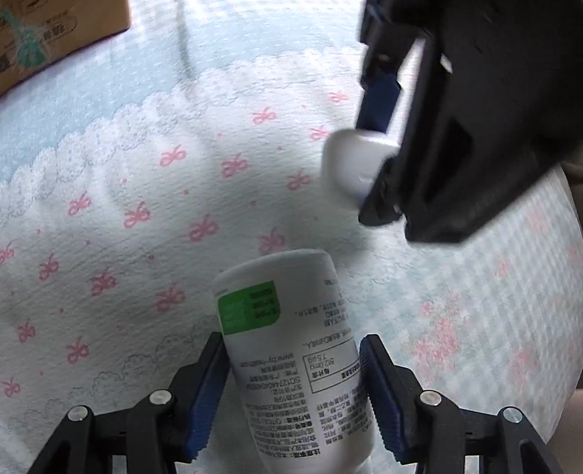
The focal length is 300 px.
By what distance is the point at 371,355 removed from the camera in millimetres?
101

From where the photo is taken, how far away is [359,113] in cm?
13.9

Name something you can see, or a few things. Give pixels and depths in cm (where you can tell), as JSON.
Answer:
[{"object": "brown cardboard box", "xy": [30, 30]}, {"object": "white pill bottle", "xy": [298, 370], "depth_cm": 9.2}]

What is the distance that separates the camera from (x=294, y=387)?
3.52 inches

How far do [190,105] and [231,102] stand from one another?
0.029 metres

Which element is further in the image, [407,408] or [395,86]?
[395,86]

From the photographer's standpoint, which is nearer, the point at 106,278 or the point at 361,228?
the point at 106,278

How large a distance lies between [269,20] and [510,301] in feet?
1.134

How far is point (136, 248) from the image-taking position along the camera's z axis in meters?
0.147

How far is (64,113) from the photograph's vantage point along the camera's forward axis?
155 millimetres

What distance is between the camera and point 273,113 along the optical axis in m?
0.193

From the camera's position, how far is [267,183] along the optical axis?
17.7 cm

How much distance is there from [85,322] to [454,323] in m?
0.243

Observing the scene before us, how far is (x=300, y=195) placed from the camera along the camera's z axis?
0.181m

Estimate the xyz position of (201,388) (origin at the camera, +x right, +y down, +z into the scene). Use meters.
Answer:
(-0.029, 0.047, 0.080)

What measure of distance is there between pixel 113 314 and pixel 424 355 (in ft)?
0.642

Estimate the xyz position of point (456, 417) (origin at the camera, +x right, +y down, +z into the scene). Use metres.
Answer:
(0.047, 0.049, 0.061)

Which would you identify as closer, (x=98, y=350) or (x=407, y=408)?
(x=407, y=408)
